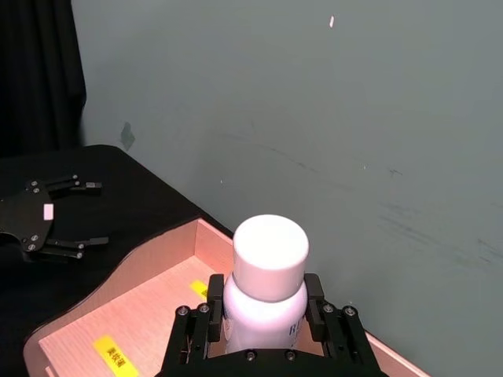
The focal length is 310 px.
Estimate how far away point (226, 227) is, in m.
0.602
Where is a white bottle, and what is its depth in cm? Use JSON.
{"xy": [264, 290], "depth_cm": 12.8}
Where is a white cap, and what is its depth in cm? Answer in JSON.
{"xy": [271, 245], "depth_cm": 13.1}
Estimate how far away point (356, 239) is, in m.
0.419
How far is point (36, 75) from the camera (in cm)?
79.1
